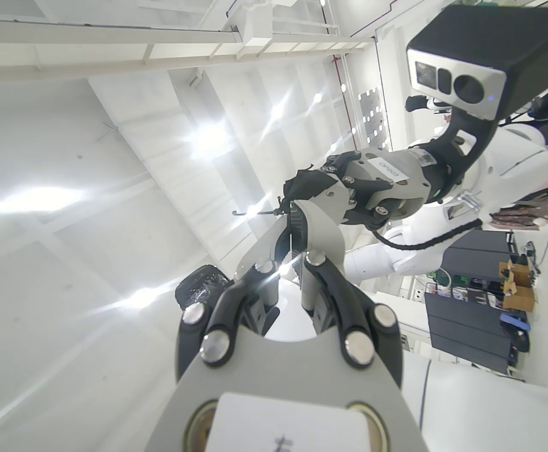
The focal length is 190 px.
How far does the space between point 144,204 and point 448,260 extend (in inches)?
255.80

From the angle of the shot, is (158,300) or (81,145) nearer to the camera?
(81,145)

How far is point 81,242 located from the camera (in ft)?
11.184

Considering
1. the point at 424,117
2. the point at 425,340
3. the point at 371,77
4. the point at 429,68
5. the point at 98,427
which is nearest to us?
the point at 429,68

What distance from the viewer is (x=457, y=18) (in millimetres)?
100

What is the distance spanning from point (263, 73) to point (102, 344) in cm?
673.9

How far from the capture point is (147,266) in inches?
159.96

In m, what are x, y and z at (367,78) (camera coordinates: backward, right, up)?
(-6.217, 2.499, 4.349)

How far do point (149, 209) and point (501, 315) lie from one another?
23.026ft

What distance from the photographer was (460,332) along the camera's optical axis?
3877 millimetres

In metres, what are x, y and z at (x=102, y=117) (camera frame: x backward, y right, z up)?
(-3.464, -3.416, 1.711)

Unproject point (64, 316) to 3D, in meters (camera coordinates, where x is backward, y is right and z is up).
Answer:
(-3.262, -3.875, -1.805)

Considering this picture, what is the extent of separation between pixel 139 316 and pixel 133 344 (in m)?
0.551

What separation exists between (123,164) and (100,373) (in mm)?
3922

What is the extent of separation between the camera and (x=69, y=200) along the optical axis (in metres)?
3.331

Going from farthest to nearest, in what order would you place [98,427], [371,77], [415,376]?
[371,77], [98,427], [415,376]

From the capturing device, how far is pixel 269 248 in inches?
3.91

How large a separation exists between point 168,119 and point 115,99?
2.581 feet

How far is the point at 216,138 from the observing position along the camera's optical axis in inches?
177.18

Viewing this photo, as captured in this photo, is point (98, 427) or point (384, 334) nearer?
point (384, 334)

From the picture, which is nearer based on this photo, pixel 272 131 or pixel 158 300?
pixel 158 300

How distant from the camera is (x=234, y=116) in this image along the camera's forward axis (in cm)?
458.7

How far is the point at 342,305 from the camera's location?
0.069 metres
